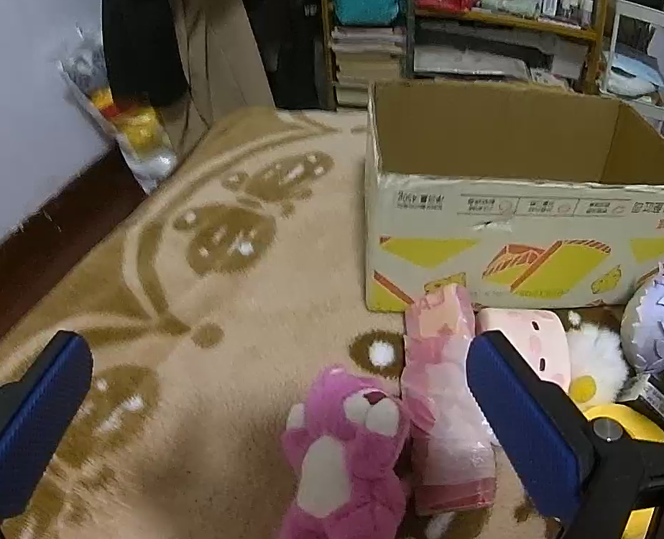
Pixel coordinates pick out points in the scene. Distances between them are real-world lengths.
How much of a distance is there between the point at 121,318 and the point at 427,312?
0.746ft

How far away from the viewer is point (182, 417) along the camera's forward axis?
0.844 feet

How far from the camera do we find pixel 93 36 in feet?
2.872

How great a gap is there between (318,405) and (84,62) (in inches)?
39.43

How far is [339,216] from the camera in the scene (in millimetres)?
381

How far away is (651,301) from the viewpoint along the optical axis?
9.24 inches

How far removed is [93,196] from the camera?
1129mm

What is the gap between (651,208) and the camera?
231 mm

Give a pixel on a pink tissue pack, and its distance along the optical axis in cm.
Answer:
(443,398), 23.5 cm

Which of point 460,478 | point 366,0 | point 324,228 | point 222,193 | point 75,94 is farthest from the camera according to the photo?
point 75,94

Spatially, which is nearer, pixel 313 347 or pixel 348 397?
pixel 348 397

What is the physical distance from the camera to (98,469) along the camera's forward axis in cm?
22.8

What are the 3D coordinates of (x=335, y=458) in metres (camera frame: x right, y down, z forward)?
(0.004, 0.093, 0.204)

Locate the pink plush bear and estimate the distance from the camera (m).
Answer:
[344,478], 0.196 m

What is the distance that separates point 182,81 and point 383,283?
0.894 metres

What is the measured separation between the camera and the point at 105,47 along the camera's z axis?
2.704 feet

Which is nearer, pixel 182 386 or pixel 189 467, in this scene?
pixel 189 467

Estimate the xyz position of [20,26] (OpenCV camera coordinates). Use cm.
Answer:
(-71.4, -54.2, 72.1)

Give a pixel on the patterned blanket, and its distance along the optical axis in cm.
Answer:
(213, 240), 38.0 cm

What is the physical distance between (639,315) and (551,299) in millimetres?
71
